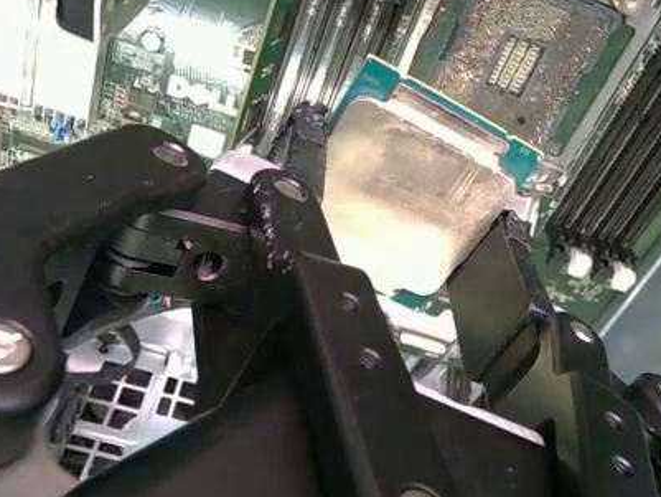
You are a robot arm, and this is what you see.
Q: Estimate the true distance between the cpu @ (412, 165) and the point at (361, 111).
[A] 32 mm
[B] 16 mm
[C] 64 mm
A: B
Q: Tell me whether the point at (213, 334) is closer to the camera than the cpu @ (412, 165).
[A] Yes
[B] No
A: A
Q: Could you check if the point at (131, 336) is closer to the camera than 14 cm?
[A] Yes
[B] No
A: B
